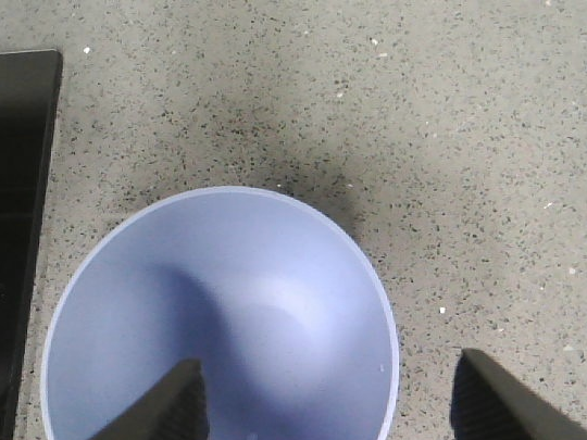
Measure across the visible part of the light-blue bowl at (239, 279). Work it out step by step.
Physical size ~ 15.0 cm
Opposite edges: (72, 280), (388, 428)
Size in pixels = sqrt((388 - 72)**2 + (428 - 280)**2) = 349 px
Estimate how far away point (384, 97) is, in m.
0.327
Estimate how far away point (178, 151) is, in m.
0.330
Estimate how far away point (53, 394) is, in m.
0.225
